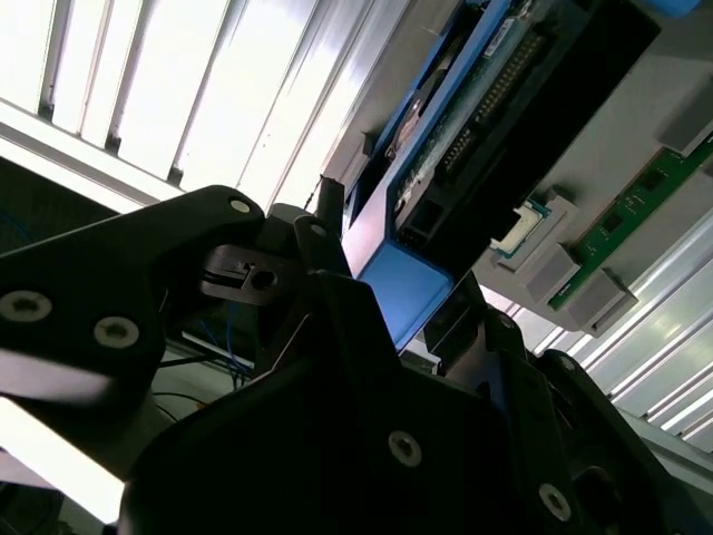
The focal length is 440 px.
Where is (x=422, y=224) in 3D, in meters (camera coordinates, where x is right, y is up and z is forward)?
(0.017, 0.010, 0.110)

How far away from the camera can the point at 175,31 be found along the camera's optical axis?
0.747ft

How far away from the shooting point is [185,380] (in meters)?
1.320

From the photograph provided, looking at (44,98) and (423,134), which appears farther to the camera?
(44,98)

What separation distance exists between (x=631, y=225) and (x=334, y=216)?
7.36 inches

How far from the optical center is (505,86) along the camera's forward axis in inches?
3.75

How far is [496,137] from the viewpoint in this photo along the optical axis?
99mm

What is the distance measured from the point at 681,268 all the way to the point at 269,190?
26.8 cm

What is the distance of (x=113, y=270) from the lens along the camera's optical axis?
7.3 cm

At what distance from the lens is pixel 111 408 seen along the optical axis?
62 millimetres

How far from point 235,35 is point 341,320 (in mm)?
202

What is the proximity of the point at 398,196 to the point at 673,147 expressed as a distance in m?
0.182

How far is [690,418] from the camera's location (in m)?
0.349

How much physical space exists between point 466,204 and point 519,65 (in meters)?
0.032

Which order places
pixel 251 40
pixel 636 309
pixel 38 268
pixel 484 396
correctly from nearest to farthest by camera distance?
1. pixel 38 268
2. pixel 484 396
3. pixel 251 40
4. pixel 636 309

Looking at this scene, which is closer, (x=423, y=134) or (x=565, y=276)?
(x=423, y=134)

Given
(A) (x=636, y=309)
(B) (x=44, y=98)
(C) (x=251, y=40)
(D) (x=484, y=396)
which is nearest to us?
(D) (x=484, y=396)

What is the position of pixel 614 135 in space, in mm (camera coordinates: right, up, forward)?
(139, 70, 234)

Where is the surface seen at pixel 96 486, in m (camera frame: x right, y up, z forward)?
(-0.034, -0.029, 0.057)

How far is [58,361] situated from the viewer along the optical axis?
5.7 cm

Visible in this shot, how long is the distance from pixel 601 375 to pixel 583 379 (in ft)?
0.847

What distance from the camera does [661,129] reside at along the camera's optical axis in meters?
0.232

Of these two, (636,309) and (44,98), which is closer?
(44,98)
